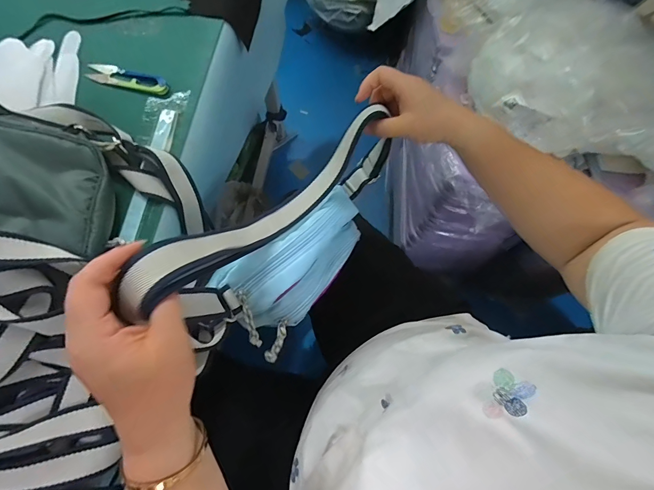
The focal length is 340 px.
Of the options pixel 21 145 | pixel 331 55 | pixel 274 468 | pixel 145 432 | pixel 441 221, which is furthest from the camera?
pixel 331 55

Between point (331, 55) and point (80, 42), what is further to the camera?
point (331, 55)

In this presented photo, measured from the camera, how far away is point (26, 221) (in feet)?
1.157

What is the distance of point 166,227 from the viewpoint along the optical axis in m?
0.414

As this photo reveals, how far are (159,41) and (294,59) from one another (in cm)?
115.4

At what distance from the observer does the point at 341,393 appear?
0.400 meters

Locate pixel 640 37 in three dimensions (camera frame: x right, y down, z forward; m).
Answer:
(0.571, -0.379, 0.620)

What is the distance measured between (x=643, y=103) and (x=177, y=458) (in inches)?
33.72

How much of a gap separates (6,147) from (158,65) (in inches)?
8.36

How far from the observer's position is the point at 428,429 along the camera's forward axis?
248 millimetres

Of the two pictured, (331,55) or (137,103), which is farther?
(331,55)

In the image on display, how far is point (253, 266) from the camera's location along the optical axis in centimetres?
36.9

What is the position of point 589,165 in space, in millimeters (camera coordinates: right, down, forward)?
(542, -164, 702)

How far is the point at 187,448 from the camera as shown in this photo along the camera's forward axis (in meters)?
0.236

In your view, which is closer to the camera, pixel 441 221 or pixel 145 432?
pixel 145 432

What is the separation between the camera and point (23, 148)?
35.4cm

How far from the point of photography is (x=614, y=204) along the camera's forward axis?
0.347 m

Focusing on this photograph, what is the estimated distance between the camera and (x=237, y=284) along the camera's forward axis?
37.1 cm

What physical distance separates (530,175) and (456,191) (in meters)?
0.335

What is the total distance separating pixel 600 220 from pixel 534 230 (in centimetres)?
6.1

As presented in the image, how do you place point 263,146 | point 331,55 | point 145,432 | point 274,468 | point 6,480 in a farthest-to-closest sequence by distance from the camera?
point 331,55 > point 263,146 > point 274,468 > point 6,480 > point 145,432

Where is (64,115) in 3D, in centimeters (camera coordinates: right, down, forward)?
(-31.4, -15.5, 40.7)

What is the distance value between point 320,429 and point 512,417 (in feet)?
0.749
